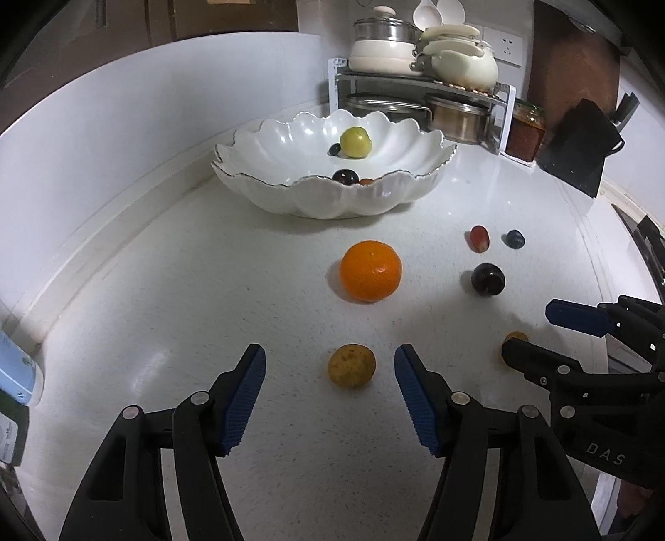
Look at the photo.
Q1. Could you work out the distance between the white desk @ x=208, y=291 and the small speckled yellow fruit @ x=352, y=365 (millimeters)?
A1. approx. 139 mm

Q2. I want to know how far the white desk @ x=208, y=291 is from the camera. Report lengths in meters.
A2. approx. 0.200 m

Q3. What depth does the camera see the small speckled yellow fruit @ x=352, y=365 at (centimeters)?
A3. approx. 13.2 cm

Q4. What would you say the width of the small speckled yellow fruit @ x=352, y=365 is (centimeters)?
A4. approx. 2.7 cm

